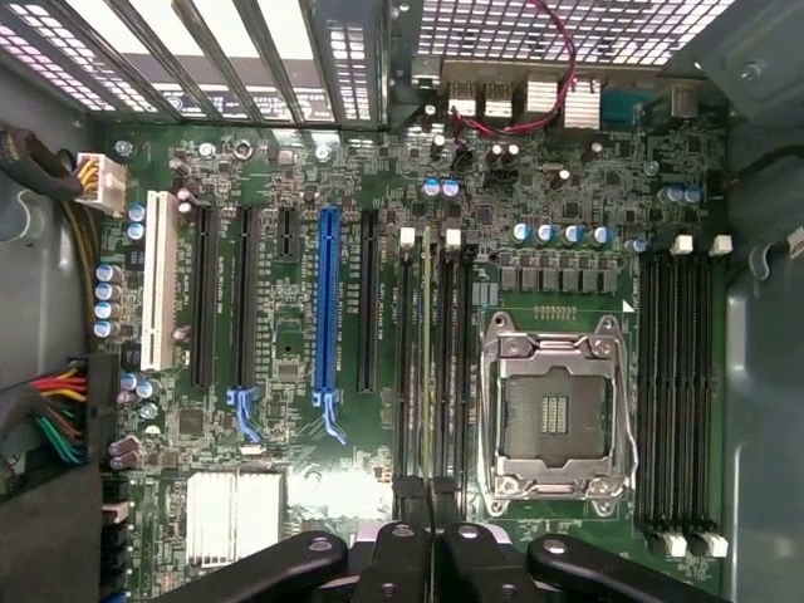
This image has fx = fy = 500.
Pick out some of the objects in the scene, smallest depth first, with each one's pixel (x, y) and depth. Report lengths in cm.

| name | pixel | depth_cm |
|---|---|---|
| red cable | [47, 383] | 20.5 |
| multicolored wire bundle | [62, 420] | 21.2 |
| white power connector | [108, 196] | 23.4 |
| red cable | [457, 119] | 24.6 |
| green motherboard | [336, 297] | 24.9 |

